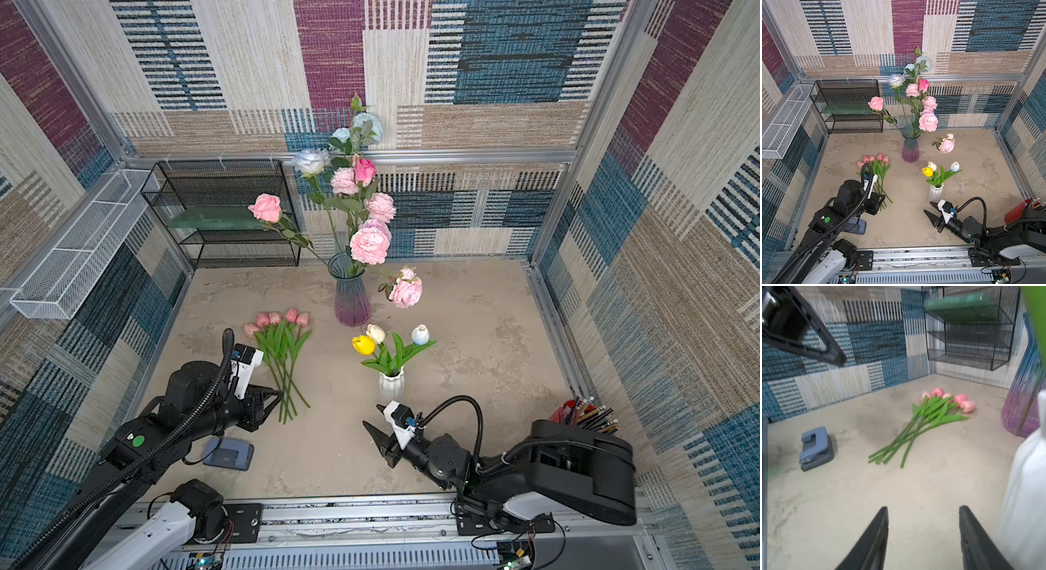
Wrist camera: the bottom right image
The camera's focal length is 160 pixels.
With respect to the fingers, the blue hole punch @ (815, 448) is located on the left.
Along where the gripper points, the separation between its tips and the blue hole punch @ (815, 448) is 203 millimetres.
